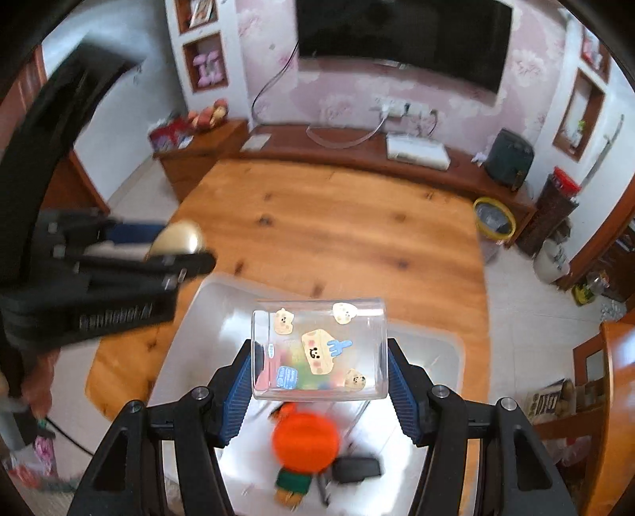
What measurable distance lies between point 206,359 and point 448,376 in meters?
0.303

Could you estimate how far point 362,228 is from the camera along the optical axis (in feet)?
1.389

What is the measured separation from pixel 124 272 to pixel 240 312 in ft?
0.767

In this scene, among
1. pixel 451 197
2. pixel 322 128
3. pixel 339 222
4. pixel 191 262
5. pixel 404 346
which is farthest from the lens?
pixel 322 128

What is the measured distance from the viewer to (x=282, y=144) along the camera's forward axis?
3.732 ft

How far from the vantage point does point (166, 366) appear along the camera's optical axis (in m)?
0.217

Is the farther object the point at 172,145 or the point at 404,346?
the point at 172,145

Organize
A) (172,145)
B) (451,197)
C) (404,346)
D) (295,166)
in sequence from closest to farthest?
(404,346), (451,197), (295,166), (172,145)

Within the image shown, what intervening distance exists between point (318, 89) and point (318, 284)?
128.2cm

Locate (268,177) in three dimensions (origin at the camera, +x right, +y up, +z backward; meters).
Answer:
(-0.118, 0.233, -0.510)

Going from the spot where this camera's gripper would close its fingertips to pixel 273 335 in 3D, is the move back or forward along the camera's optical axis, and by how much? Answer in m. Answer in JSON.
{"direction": "back", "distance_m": 0.026}

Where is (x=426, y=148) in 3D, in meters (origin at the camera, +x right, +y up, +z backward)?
(0.538, 0.680, -1.045)

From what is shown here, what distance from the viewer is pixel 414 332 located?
23.5 cm

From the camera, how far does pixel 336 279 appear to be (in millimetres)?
368

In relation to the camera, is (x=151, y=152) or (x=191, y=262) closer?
(x=191, y=262)

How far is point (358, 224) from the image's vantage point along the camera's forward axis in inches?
16.88

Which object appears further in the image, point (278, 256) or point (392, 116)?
point (392, 116)

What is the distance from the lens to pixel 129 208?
1500 mm

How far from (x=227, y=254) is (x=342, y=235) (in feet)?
0.657

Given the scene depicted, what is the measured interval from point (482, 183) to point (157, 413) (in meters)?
1.376

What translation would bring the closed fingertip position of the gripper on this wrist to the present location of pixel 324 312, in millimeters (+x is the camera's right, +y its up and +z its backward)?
(0, 23, 26)

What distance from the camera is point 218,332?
1.033ft

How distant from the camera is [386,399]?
27.4 cm

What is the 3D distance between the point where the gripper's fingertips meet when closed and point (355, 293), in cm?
23.3

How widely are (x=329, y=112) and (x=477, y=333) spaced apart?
1385 mm

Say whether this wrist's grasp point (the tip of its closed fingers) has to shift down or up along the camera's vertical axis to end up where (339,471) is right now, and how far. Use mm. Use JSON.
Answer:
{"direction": "down", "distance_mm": 174}

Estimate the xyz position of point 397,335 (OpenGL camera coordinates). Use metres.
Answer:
(0.080, -0.058, -0.243)
